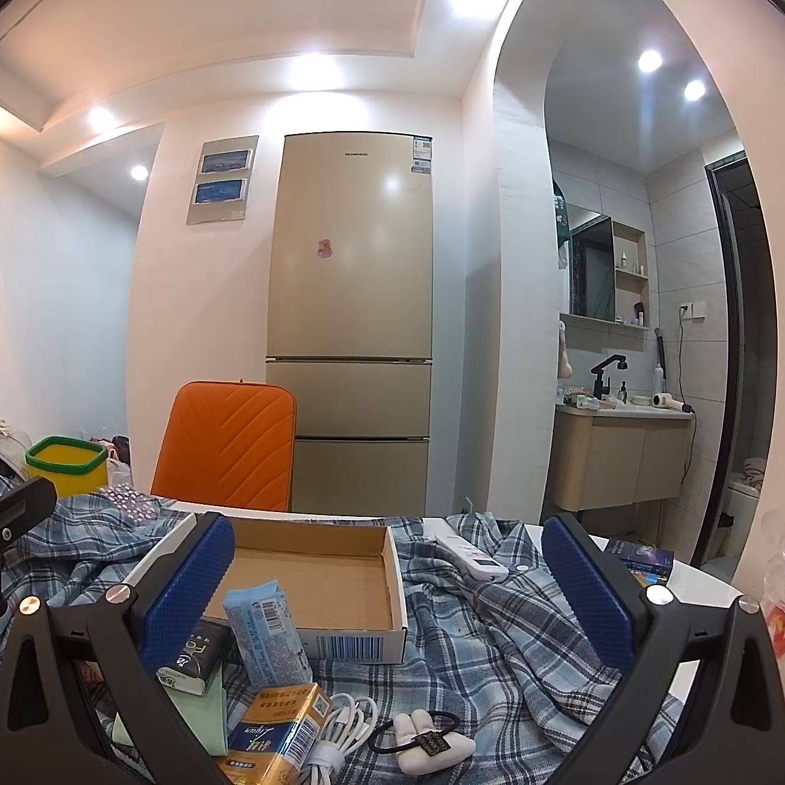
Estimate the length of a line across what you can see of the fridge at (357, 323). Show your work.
Actual size ≈ 50.9 cm
Opposite edges: (268, 321), (431, 325)
Size in the image = √((431 − 268)² + (325 − 321)²) = 163 px
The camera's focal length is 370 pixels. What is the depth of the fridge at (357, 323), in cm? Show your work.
Depth = focal length × actual size / size in the image = 370 × 50.9 / 163 = 115.5 cm
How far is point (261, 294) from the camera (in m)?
1.56
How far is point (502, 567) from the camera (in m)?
0.34
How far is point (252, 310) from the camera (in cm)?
157.0
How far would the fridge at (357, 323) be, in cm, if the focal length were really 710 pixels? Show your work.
Depth = focal length × actual size / size in the image = 710 × 50.9 / 163 = 221.7 cm
